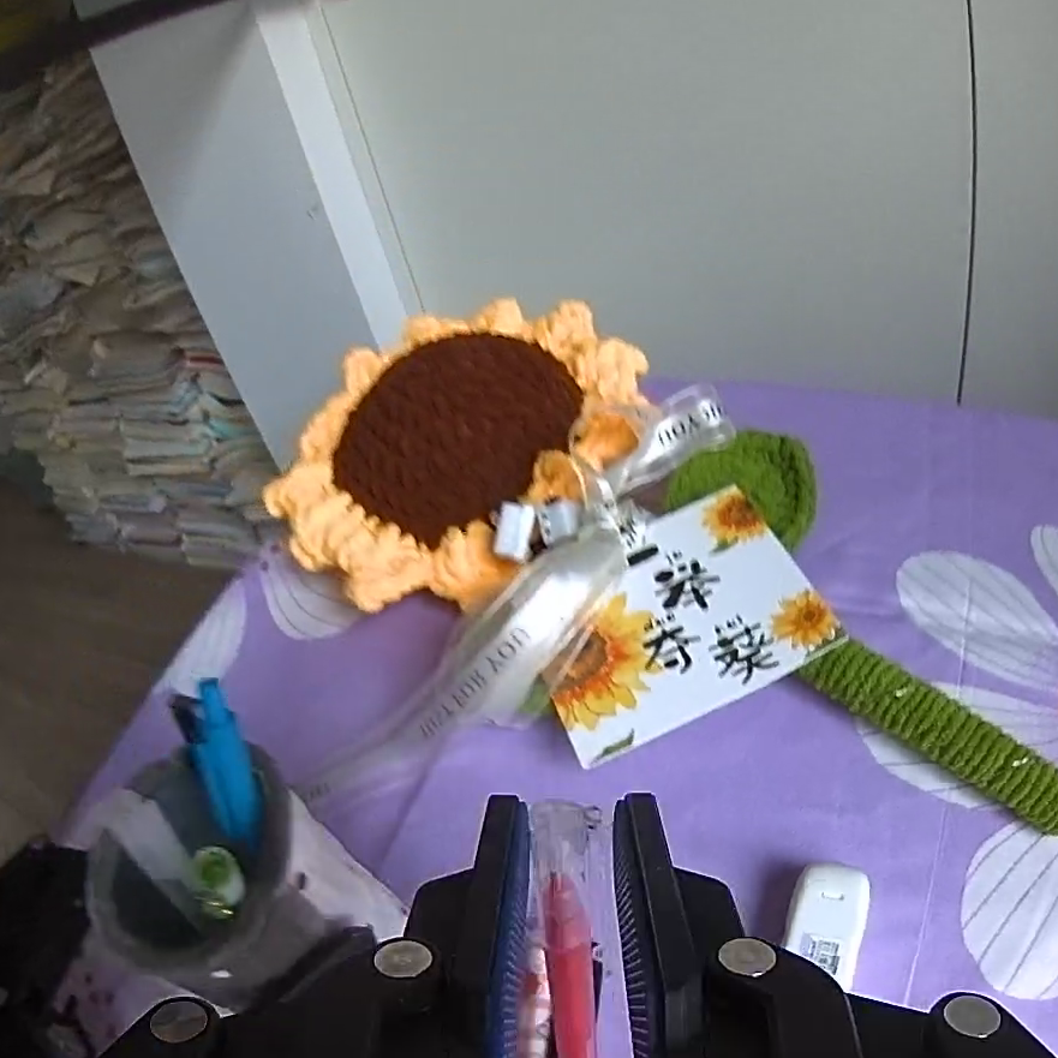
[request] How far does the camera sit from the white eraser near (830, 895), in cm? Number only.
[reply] 21.0
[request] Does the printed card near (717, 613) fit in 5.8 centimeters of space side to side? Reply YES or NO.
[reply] NO
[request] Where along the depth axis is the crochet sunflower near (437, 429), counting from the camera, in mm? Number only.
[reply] 329
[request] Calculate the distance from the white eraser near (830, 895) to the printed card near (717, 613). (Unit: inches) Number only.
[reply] 4.6
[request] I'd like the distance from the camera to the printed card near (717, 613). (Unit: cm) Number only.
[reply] 28.1
